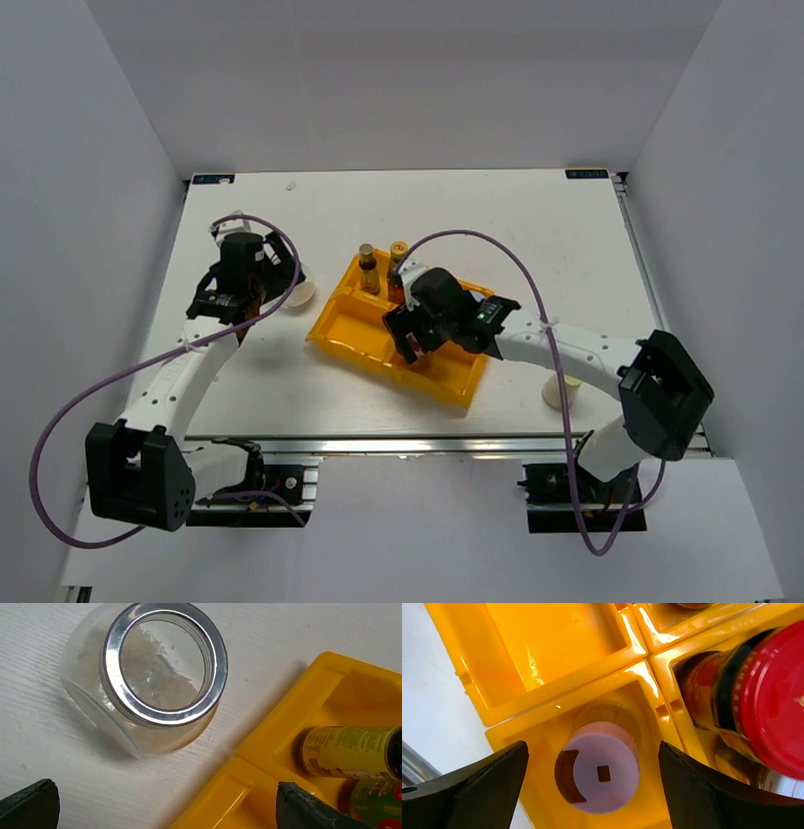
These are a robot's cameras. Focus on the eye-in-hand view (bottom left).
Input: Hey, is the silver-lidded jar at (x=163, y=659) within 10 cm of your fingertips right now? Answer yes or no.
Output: yes
